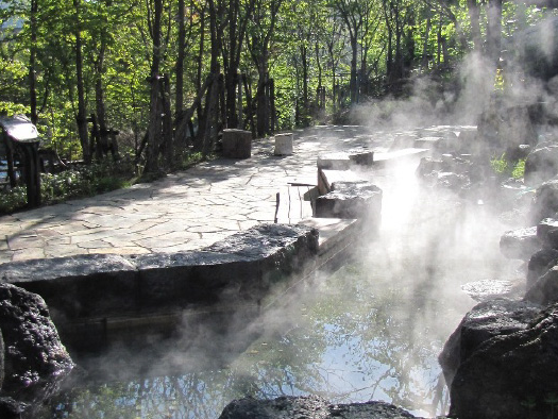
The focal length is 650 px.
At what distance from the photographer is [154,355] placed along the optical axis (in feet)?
13.2

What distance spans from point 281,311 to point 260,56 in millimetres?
14609

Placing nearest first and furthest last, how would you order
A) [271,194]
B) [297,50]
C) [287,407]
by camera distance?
[287,407], [271,194], [297,50]

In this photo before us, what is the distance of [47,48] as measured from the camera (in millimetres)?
12546

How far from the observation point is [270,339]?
4.24 m

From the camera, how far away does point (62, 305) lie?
13.6 ft

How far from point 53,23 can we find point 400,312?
8826 millimetres

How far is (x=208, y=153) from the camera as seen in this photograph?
1312 centimetres

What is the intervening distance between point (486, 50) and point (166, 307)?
35.8 ft

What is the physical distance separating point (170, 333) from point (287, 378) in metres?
0.99

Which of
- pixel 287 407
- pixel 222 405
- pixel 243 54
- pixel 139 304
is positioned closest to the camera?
pixel 287 407

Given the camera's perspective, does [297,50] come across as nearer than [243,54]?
No

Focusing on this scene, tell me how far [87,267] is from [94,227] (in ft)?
8.89

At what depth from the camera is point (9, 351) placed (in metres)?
3.57

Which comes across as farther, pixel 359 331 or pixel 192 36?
pixel 192 36

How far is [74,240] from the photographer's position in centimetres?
625

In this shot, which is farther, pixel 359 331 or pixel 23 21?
pixel 23 21

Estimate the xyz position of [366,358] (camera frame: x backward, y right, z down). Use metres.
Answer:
(-3.93, 0.53, 0.91)

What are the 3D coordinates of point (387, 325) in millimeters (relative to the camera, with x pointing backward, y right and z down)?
(-4438, 744, 798)

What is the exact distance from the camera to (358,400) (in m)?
3.39

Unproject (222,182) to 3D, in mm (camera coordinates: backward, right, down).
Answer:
(-9998, -863, -416)

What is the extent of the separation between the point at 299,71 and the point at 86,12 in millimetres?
20525

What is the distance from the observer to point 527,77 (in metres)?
20.2
